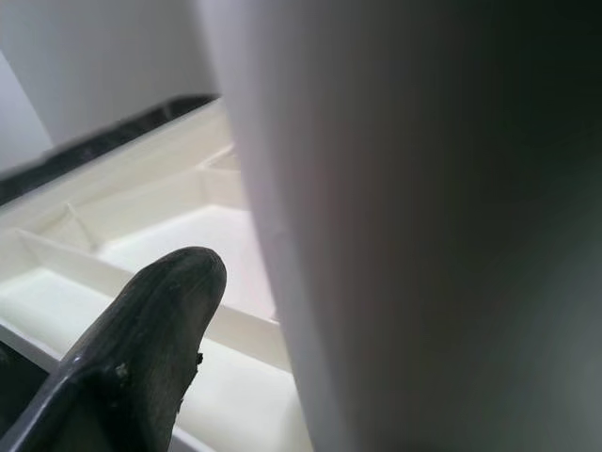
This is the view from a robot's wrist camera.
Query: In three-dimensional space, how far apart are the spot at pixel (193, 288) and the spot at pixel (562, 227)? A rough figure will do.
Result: 10 cm.
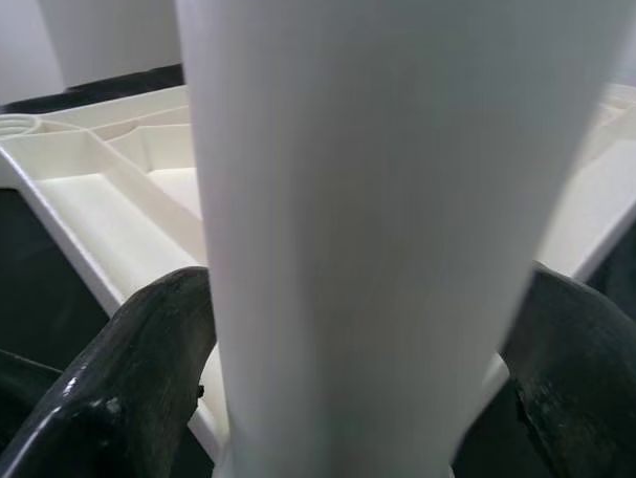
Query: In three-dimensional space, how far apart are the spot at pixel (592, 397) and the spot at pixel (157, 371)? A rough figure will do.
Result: 6 cm.
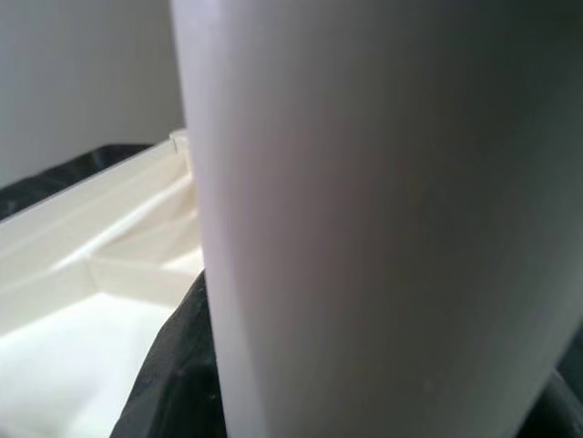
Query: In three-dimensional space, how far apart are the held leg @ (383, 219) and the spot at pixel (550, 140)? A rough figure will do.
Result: 2 cm.
